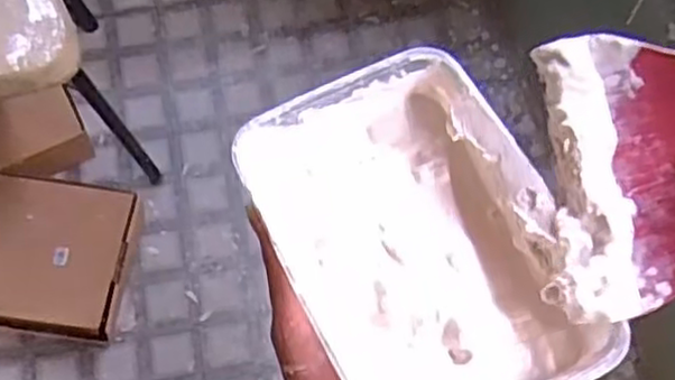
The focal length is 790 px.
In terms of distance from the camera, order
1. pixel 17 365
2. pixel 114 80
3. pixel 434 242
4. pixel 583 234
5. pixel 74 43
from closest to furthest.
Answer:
pixel 583 234 < pixel 434 242 < pixel 74 43 < pixel 17 365 < pixel 114 80

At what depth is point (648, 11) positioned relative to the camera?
1096 mm

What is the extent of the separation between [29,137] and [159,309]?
37.7cm

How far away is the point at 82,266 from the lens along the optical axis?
1.34 m

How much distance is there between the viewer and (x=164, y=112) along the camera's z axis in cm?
154.1

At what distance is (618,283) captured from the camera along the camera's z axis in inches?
12.46

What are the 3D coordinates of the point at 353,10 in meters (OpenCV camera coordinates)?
(0.033, -0.363, 1.612)

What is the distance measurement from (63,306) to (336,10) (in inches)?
30.77

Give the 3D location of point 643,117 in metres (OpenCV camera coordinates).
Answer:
(0.127, -0.030, 0.329)

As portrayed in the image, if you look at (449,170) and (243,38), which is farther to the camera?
(243,38)

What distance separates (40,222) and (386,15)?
775 millimetres

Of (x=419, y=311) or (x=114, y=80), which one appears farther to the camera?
(x=114, y=80)

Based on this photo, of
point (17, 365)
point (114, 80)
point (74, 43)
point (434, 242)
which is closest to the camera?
point (434, 242)

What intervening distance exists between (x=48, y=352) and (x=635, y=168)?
123.0 centimetres

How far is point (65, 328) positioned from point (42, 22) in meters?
0.51

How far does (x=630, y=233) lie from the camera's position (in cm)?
32.3

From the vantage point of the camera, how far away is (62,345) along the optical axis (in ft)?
4.47

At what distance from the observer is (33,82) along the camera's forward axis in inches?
41.43

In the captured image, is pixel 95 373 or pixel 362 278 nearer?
pixel 362 278

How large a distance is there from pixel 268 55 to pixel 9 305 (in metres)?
0.67

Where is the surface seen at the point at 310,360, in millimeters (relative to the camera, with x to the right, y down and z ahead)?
(-12, 73, 340)

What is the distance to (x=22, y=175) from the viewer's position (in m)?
1.39

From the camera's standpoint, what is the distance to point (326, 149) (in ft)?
1.25
